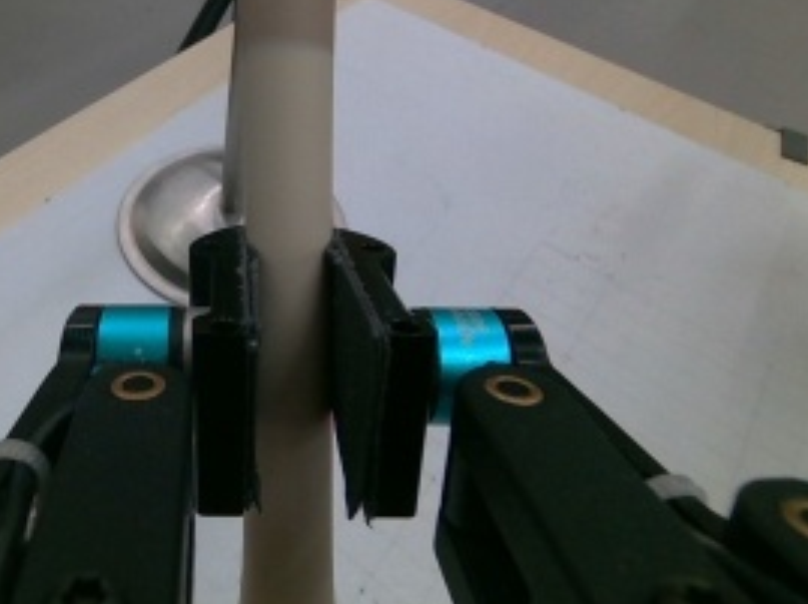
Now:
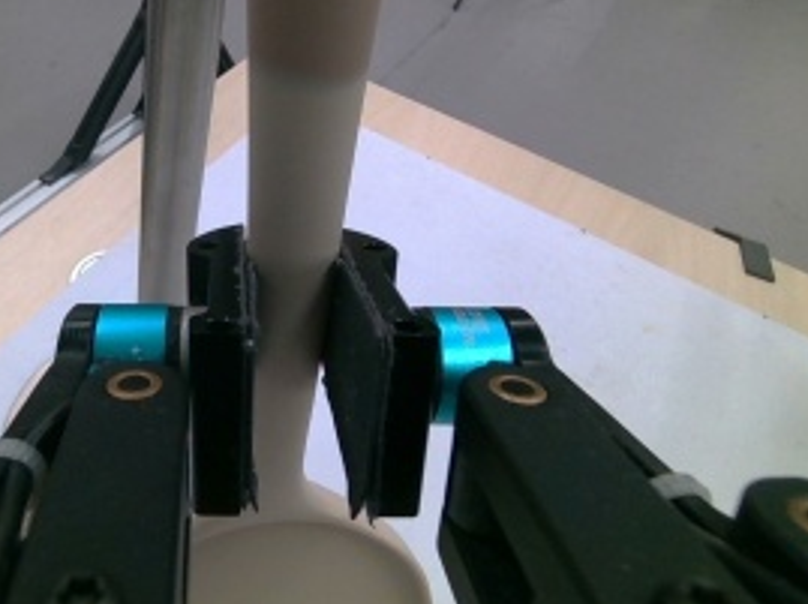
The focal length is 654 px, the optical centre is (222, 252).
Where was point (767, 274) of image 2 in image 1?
[802, 158]
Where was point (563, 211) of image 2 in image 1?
[608, 97]
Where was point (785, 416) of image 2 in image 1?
[787, 255]
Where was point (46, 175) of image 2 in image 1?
hidden
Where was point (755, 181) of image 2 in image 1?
out of view
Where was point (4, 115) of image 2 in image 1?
[103, 55]
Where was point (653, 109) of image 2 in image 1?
[759, 68]
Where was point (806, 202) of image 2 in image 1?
out of view
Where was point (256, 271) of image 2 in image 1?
on the gripper
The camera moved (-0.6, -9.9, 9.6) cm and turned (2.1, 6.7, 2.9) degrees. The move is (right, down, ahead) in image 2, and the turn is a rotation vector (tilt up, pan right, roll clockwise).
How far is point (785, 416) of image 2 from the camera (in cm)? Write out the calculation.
In image 1: (787, 255)
Lens distortion: small
Corrected for the turn = (787, 255) rotated by (-2.1, -6.7, -2.9) degrees = (665, 253)
Shift in y = 253 - 416 = -163 px
Pixels from centre = 253 - 252 = 1 px
Depth = (focal length * move down - pixels from centre * move ahead) / shift = (654 * (-9.9) - 1 * 9.6) / (-163) = (-6474.6 - 9.6) / (-163) = -6484.2 / (-163) = 39.8 cm
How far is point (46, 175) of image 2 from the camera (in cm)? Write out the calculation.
In image 1: hidden, so can't triangulate
Depth ≈ 137.1 cm
